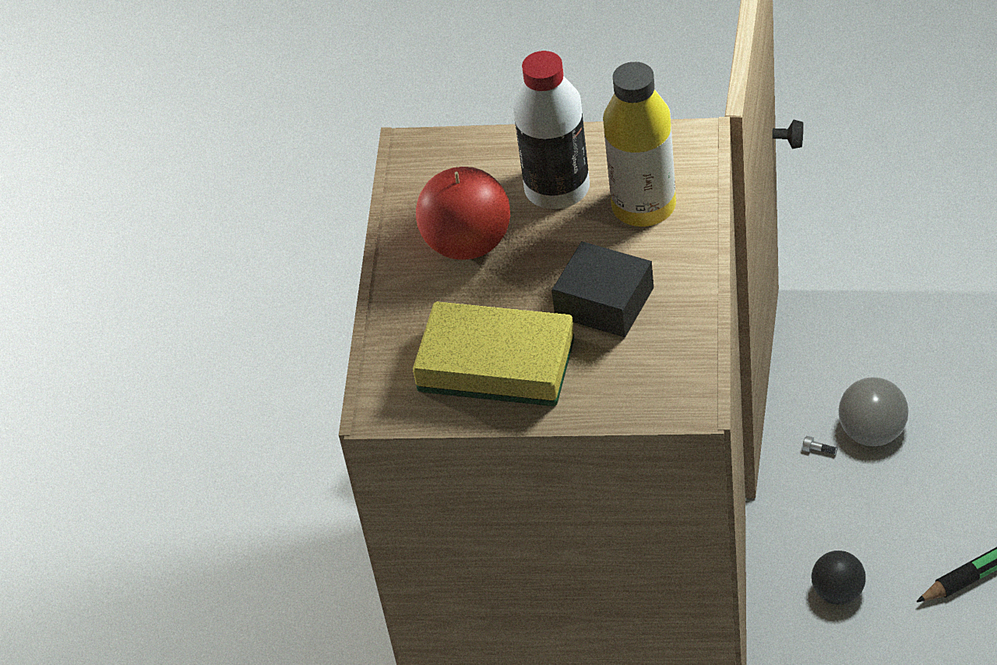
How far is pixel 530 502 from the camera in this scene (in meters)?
1.705

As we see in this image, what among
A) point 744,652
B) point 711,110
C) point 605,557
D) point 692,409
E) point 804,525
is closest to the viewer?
point 692,409

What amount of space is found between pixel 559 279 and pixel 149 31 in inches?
47.31

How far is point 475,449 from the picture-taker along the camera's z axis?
1.661 metres

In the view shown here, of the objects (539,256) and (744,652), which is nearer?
(539,256)

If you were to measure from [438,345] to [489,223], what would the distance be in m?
0.108

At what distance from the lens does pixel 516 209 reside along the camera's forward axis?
179.4cm

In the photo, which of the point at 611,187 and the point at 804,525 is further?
the point at 804,525

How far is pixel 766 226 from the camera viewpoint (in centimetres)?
215.9

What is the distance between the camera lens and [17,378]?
2420 mm

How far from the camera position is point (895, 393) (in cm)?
220.8

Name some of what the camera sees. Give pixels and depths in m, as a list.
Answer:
- ball (873, 411): 2.197 m

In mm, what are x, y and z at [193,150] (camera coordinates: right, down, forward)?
(-345, -206, 2618)

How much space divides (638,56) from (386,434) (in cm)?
108.3

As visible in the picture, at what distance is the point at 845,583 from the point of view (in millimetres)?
2095

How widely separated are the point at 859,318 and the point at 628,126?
0.724 meters

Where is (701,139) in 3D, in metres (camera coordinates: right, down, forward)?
(0.160, -0.152, 1.823)

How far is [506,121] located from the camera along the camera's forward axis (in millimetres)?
2596
